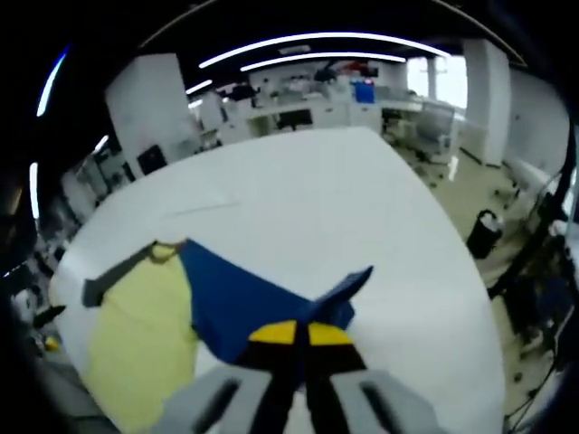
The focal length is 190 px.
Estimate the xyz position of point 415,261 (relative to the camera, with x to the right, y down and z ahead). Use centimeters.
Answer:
(17.8, 4.1, 24.5)

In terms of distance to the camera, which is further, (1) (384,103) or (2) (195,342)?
(1) (384,103)

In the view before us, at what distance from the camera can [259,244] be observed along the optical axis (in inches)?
12.88

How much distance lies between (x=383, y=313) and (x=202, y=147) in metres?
3.377

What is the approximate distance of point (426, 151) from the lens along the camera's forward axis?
4.734 feet

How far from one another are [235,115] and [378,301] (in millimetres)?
2483

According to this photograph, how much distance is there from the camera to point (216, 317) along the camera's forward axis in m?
0.229

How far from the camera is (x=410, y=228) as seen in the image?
0.963 ft

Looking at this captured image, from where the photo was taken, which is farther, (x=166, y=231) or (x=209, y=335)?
(x=166, y=231)

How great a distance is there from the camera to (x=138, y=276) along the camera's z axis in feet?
1.010

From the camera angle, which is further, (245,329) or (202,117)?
(202,117)

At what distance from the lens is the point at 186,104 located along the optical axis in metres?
2.261

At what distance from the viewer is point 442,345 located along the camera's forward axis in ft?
0.486

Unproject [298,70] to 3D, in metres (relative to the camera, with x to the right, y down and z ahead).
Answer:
(0.052, -5.021, 4.222)

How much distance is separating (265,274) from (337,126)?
2.178 meters

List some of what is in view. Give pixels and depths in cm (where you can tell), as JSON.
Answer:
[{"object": "blue sleeve", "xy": [240, 303], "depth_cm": 24.3}, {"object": "black bin", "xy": [485, 234]}]

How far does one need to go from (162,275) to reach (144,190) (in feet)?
2.675

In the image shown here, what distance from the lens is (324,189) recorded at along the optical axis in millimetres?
422
